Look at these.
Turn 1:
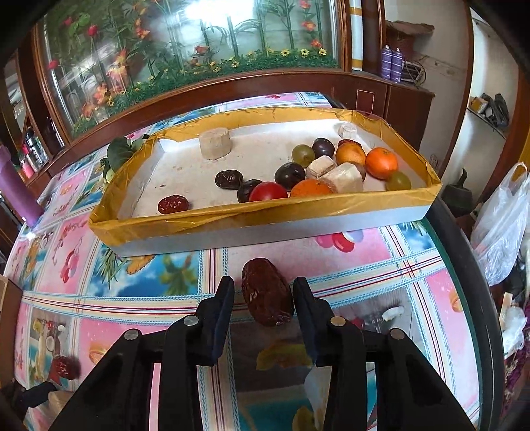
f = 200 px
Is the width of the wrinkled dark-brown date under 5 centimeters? Yes.
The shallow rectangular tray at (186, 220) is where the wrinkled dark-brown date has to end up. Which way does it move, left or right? Left.
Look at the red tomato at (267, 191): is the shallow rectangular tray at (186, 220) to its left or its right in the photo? Left.
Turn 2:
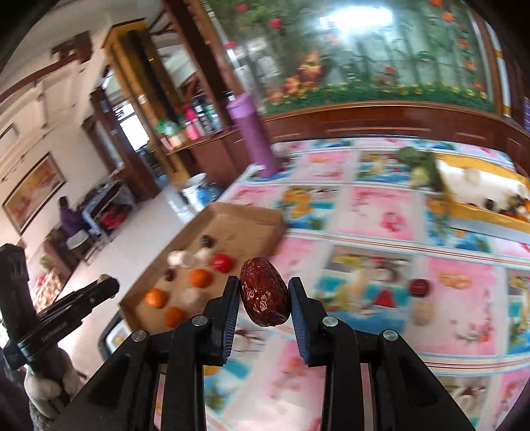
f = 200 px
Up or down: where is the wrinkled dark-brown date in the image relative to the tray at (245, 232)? Down.
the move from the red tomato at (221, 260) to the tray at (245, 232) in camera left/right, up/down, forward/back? 3.2 centimeters to the right; 4.3 centimeters up; 6.7 centimeters forward.
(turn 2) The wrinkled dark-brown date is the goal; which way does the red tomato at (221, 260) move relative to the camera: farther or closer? Closer.
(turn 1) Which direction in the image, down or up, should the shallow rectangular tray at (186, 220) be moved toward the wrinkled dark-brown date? Down.
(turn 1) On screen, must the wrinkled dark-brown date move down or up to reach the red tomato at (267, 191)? Up.
